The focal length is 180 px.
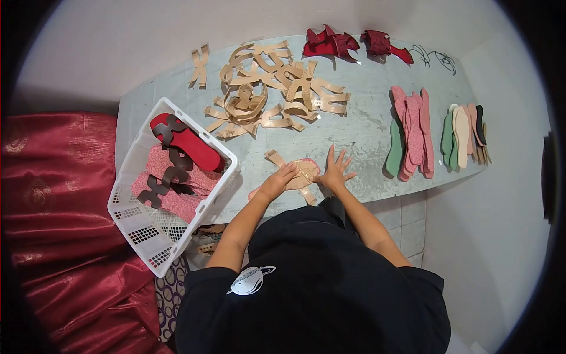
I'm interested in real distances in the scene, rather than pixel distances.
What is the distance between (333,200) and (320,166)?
0.627ft

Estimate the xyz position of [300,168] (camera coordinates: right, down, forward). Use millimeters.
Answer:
(70, -30, 564)

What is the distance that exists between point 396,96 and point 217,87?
2.179 ft

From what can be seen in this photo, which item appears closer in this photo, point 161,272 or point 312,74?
point 161,272

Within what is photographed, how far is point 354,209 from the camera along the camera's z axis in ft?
1.283

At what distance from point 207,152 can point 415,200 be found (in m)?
1.600

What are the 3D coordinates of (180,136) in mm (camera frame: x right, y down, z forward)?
(-268, -115, 441)

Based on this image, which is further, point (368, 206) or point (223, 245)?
point (368, 206)

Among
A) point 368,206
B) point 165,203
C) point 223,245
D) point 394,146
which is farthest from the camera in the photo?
point 368,206

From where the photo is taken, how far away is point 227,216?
58.2 cm

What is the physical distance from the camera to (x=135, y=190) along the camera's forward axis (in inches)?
15.43

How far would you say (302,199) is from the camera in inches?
22.24

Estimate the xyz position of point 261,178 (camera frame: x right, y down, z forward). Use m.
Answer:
(-0.053, 0.002, 0.581)

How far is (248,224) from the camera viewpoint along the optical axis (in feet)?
1.351

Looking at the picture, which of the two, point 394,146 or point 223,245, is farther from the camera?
point 394,146

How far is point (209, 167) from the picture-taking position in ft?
1.444

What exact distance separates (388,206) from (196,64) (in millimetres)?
1578

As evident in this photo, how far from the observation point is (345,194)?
0.432 meters

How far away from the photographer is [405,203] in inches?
48.88

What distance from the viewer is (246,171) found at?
1.915 ft

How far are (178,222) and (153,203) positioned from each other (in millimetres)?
189

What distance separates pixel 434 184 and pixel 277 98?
706 mm

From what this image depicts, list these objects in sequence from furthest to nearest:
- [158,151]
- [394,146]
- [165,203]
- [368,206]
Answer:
1. [368,206]
2. [394,146]
3. [165,203]
4. [158,151]
